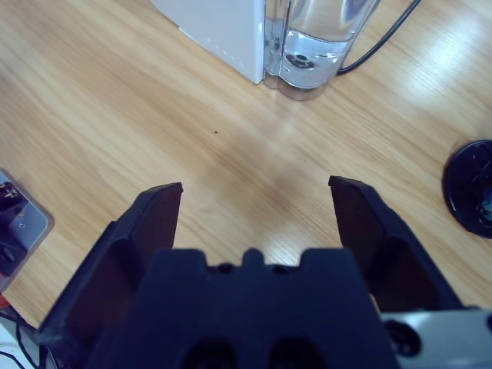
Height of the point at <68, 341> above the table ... 0.204 m
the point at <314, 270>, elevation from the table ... 0.199 m
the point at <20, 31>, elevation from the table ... 0.000 m
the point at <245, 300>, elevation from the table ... 0.205 m
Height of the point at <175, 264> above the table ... 0.197 m
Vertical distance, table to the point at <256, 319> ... 0.208 m
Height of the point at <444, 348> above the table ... 0.208 m
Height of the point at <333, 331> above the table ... 0.210 m
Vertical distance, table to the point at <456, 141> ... 0.000 m
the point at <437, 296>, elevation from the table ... 0.193 m
